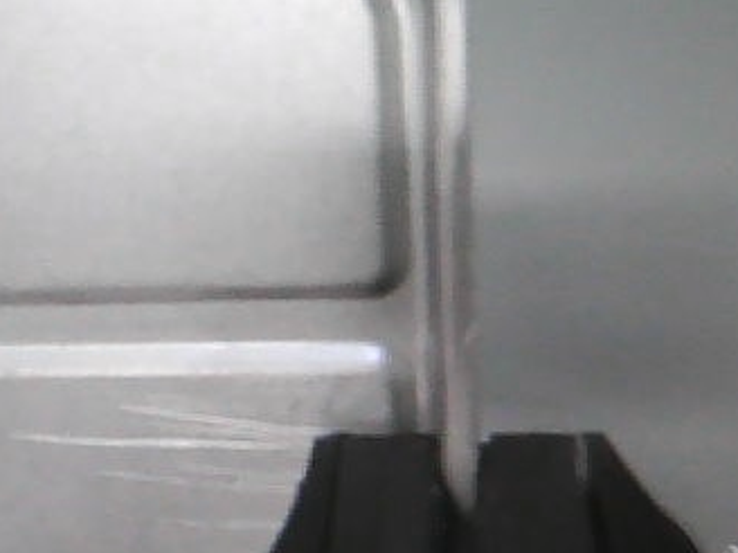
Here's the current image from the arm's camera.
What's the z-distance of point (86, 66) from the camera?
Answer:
12.3 cm
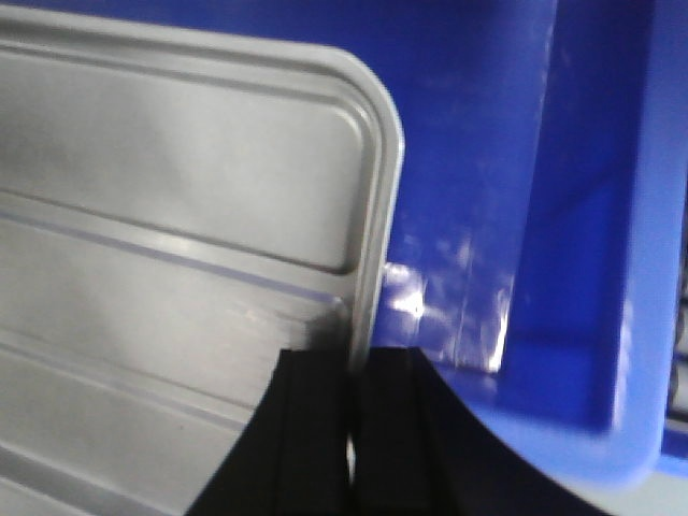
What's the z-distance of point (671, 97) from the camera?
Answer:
19.1 cm
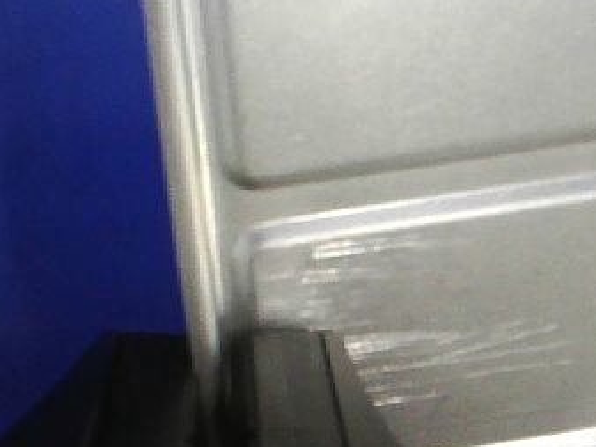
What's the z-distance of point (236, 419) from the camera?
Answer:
9.9 cm
